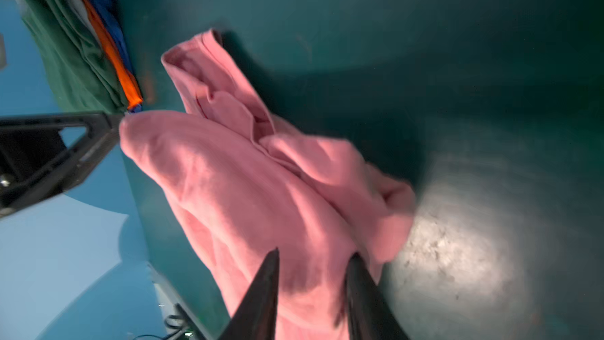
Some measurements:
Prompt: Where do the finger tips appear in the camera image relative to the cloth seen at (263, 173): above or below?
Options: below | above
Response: below

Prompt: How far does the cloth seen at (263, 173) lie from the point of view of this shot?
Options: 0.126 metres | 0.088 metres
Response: 0.126 metres

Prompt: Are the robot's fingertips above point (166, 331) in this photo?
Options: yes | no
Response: yes

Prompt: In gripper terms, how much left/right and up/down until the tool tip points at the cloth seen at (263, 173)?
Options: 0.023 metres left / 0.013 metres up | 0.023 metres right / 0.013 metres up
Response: 0.023 metres left / 0.013 metres up

